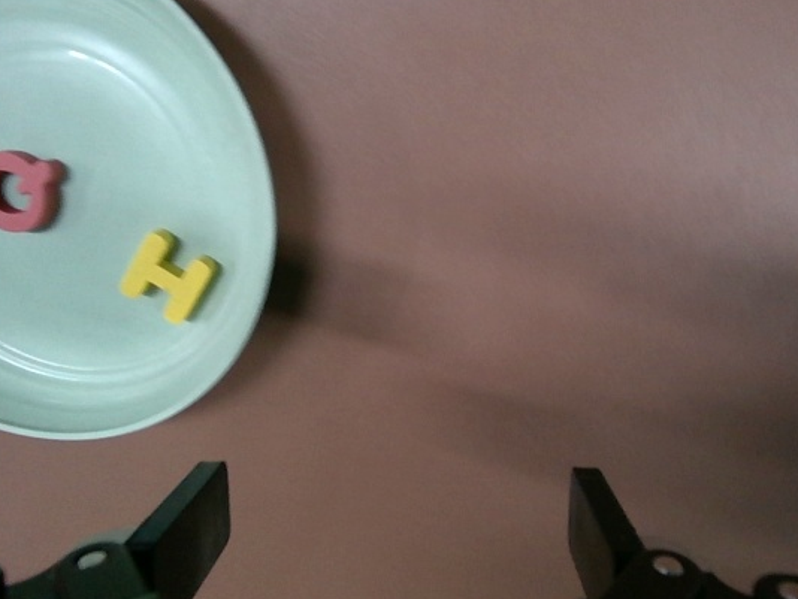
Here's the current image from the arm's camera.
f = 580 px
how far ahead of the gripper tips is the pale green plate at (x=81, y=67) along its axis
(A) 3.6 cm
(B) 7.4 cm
B
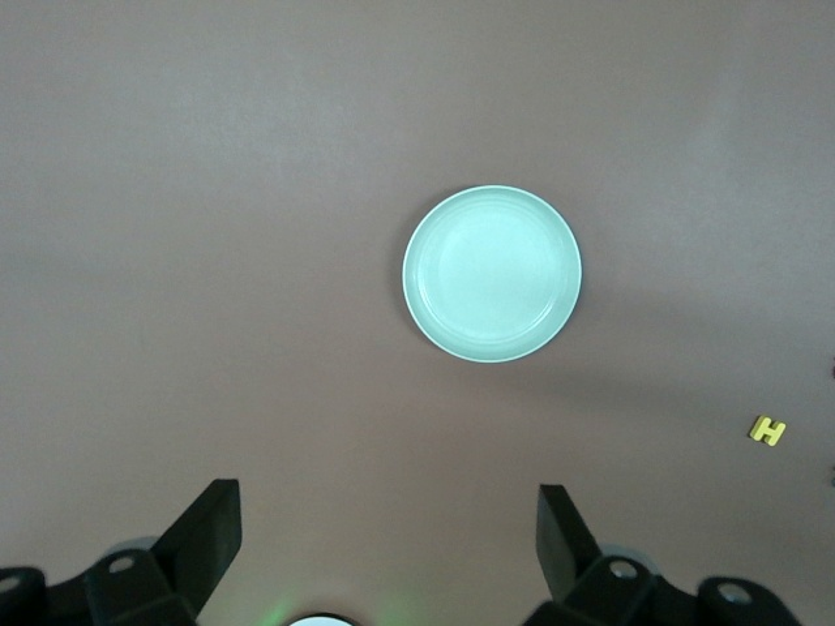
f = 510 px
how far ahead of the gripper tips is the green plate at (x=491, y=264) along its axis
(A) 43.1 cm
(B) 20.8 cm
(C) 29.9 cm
A
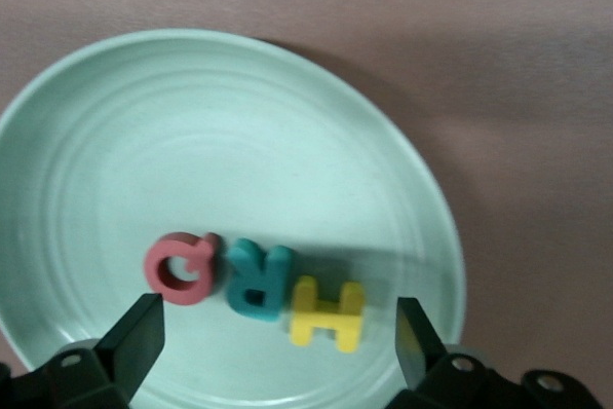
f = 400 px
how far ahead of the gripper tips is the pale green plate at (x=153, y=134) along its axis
0.9 cm
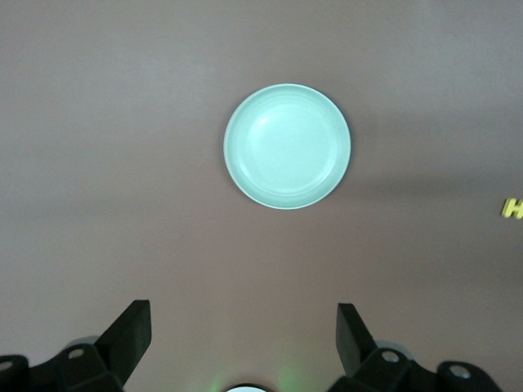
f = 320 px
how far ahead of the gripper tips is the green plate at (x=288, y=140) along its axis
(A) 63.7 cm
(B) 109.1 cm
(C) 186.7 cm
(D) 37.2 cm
D
